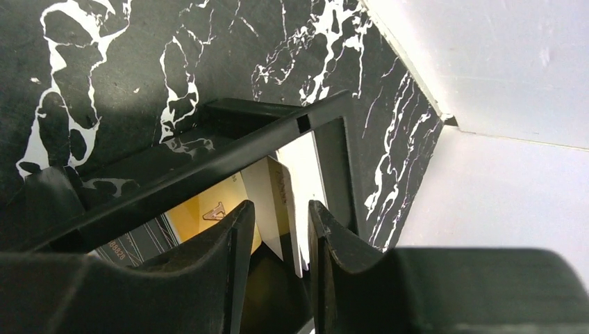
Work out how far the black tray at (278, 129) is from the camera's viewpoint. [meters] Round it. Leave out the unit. 0.12
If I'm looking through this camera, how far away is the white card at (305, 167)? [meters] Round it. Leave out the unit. 0.16
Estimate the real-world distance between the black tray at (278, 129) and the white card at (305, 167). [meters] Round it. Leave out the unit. 0.04
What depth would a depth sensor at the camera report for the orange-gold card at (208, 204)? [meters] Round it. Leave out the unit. 0.17
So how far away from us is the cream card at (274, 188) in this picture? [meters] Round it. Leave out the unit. 0.17
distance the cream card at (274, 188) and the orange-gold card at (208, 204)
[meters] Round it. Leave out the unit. 0.04
